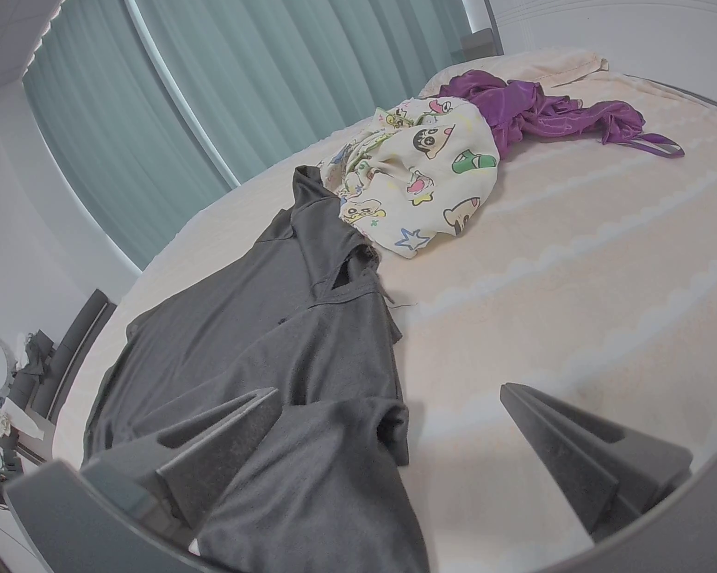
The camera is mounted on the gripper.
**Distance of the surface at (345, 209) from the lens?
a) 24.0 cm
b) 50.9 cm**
a) 24.0 cm

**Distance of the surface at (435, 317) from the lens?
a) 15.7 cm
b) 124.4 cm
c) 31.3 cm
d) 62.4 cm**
a) 15.7 cm

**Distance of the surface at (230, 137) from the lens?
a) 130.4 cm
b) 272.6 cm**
a) 130.4 cm

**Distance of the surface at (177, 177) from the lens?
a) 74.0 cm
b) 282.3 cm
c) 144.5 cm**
c) 144.5 cm

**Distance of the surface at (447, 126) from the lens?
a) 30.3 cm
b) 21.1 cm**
b) 21.1 cm

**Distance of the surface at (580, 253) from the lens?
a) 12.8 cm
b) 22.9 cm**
a) 12.8 cm

